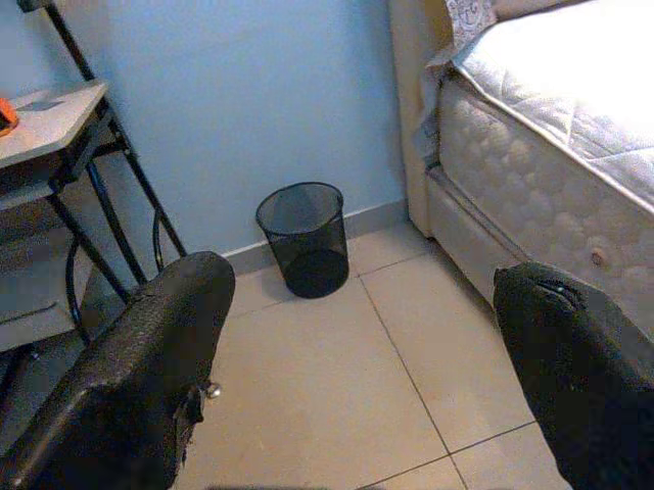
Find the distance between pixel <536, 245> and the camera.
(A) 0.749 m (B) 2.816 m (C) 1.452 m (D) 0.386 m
A
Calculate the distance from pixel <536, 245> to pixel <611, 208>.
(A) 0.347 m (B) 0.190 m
B
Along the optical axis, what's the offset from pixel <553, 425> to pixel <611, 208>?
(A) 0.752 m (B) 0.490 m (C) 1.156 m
B
